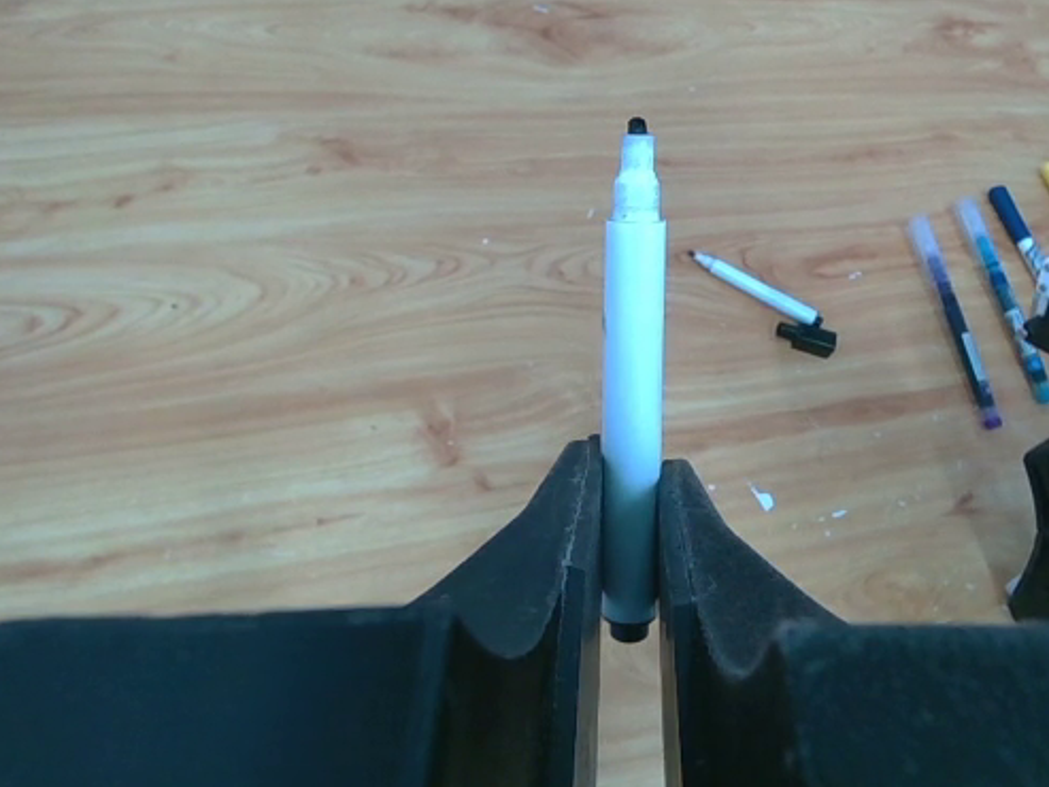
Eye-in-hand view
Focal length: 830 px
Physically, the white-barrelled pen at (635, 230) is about 0.080 m in length.
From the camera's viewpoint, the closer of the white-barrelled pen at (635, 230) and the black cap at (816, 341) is the white-barrelled pen.
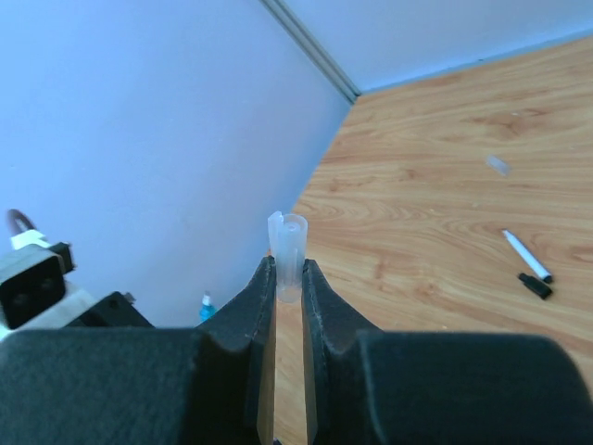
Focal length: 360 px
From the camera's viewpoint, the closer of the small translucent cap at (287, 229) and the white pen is the small translucent cap.
